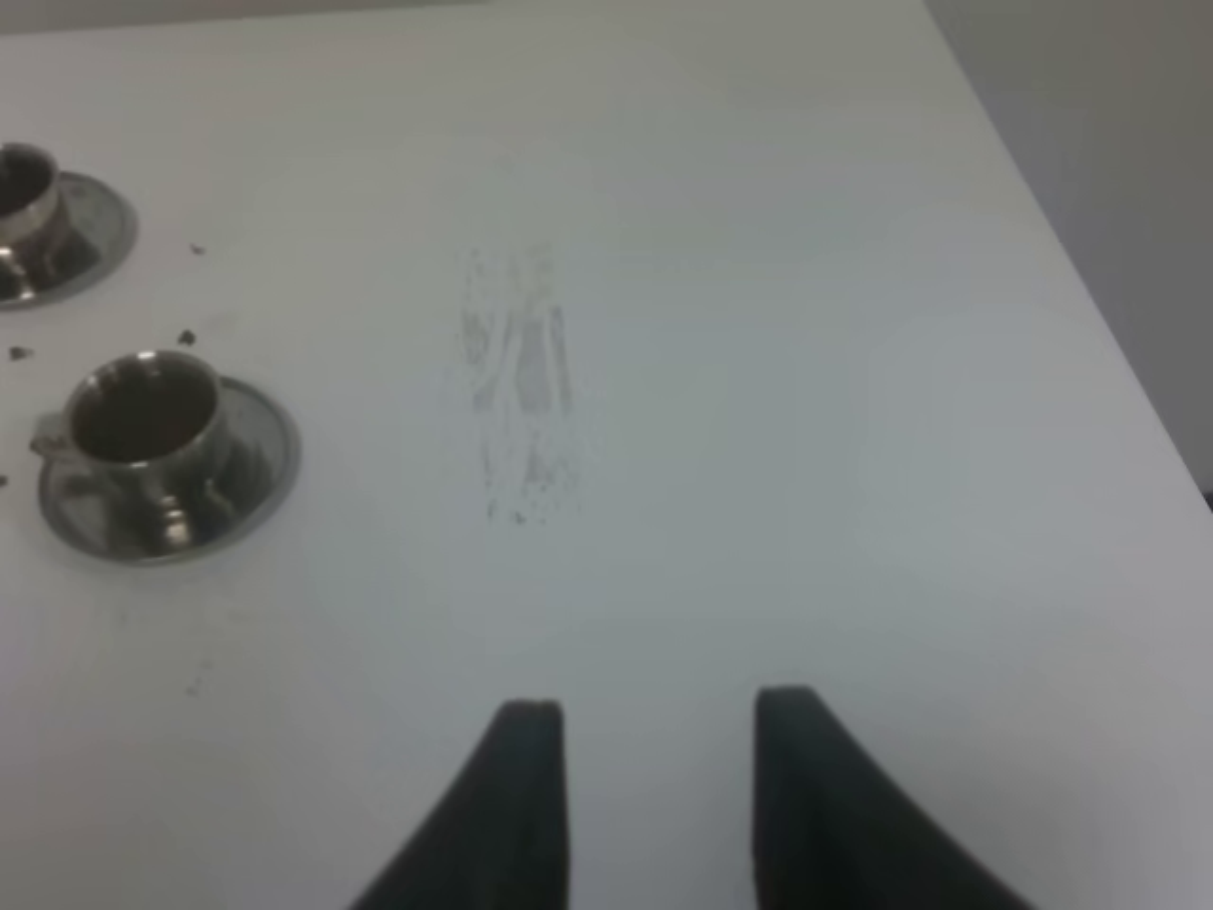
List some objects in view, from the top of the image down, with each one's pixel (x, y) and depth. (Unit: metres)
- metal saucer: [101, 234], 0.549 m
- metal cup: [150, 431], 0.447 m
- metal saucer: [262, 467], 0.457 m

